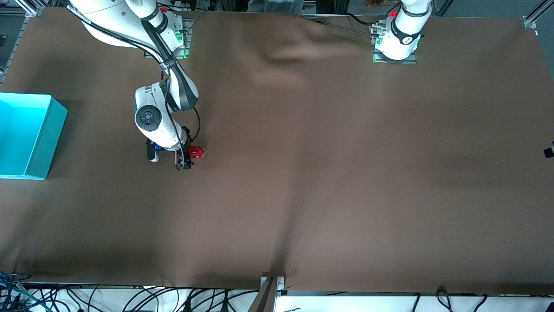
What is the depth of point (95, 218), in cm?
102.7
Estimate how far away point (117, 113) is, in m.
1.163
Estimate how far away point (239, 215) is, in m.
1.032
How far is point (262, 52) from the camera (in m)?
1.237
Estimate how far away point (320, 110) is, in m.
1.168
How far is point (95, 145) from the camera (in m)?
1.120
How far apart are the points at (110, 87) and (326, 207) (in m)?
1.030
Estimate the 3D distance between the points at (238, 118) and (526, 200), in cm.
114.1
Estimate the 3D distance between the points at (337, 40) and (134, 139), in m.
0.958
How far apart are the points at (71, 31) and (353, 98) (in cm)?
131.5
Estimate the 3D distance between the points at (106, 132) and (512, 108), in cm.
167.1
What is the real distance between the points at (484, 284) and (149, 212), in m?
1.202
